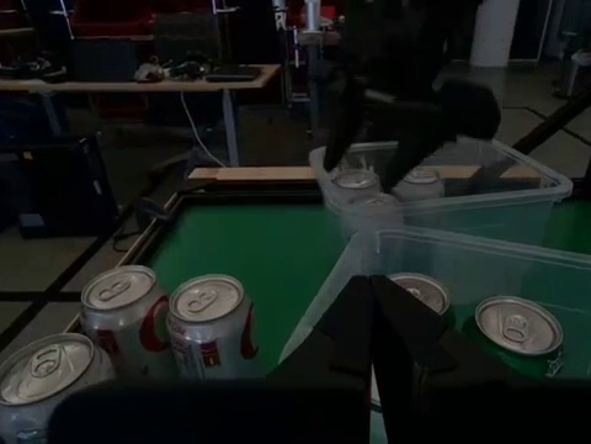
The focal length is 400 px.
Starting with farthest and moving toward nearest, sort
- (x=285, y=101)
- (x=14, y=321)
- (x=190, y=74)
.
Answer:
(x=285, y=101)
(x=190, y=74)
(x=14, y=321)

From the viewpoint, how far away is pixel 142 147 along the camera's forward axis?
136.39 inches

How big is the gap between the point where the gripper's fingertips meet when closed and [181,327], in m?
0.213

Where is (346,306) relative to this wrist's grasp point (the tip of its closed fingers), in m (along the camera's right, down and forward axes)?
(-0.008, -0.002, -0.025)

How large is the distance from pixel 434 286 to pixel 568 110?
0.512m

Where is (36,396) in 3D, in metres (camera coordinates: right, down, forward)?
(-0.148, 0.100, 0.238)

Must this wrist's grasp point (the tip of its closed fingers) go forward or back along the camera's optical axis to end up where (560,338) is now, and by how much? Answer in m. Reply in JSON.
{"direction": "forward", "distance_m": 0.131}

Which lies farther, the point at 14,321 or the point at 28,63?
the point at 28,63

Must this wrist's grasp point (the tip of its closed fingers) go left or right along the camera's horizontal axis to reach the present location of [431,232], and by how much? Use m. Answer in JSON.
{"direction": "right", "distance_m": 0.094}

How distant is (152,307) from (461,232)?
293 millimetres

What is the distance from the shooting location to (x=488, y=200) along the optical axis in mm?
374

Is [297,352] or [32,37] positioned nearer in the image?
[297,352]

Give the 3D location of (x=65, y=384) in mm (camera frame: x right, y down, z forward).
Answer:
(-135, 96, 244)

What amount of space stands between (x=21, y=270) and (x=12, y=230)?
1.741ft

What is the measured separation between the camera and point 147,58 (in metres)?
2.873

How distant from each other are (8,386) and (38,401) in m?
0.028

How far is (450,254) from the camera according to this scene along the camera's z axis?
31.3 centimetres

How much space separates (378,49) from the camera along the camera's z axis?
0.310 metres

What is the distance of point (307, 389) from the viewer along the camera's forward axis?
3.5 cm

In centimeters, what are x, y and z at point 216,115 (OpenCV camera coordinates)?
(-57.0, -77.2, 295.3)

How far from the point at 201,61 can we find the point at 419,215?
265.0 centimetres

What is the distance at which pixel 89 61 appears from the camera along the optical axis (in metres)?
2.573

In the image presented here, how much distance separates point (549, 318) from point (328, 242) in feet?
1.184

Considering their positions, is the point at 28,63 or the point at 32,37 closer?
the point at 28,63

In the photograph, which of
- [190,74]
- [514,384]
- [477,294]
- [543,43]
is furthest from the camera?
[543,43]

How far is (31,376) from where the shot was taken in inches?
9.90

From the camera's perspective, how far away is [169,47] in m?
2.997
